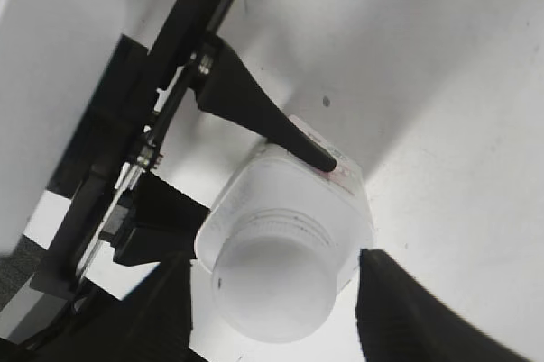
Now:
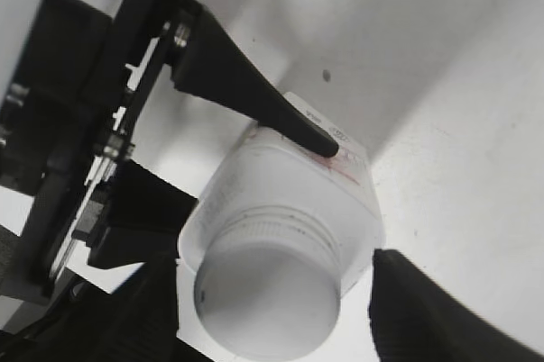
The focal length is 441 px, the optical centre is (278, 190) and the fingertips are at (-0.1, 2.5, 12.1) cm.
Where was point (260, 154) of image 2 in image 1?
[269, 165]
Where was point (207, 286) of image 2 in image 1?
[223, 274]
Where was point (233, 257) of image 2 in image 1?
[246, 249]
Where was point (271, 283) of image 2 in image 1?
[278, 272]
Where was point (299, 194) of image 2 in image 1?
[301, 200]
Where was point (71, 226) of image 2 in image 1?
[98, 228]
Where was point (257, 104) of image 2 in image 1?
[266, 122]
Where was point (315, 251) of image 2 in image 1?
[315, 246]
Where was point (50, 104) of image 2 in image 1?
[98, 119]
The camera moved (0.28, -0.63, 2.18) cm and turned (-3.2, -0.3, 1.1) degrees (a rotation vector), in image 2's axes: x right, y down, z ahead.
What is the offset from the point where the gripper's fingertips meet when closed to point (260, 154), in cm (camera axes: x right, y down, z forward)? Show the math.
Match in image 1: (269, 165)
Lens distortion: small, but the point shifts too little to triangulate reliably
Depth by eye ≈ 13.2 cm
Right of the camera = (x - centre x) * depth / focal length = (260 - 278) * 13.2 / 441 = -0.5 cm
Down from the camera = (y - centre y) * depth / focal length = (154 - 190) * 13.2 / 441 = -1.1 cm
Offset = (right, down, depth) - fingertips = (-0.5, -1.1, 13.2) - (-0.1, 2.5, 12.1) = (-0.4, -3.6, 1.1) cm
Between the fingers? no
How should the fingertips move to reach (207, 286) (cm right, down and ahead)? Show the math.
Match in image 1: (223, 274)
Lens distortion: small
With the camera's turn undone = (223, 274) rotated by (3.2, 0.3, -1.1) degrees = (227, 250)
Shift in y = 250 - 286 = -36 px
Pixels from centre = 250 - 190 = 60 px
Depth = (focal length * move down - pixels from centre * move ahead) / shift = (441 * (-0.63) - 60 * 2.18) / (-36) = (-277.83 - 130.8) / (-36) = -408.63 / (-36) = 11.4 cm
Right of the camera = (x - centre x) * depth / focal length = (207 - 278) * 11.4 / 441 = -1.8 cm
Down from the camera = (y - centre y) * depth / focal length = (286 - 190) * 11.4 / 441 = 2.5 cm
Offset = (right, down, depth) - fingertips = (-1.8, 2.5, 11.4) - (-0.1, 2.5, 12.1) = (-1.7, 0.0, -0.7) cm
Between the fingers? yes
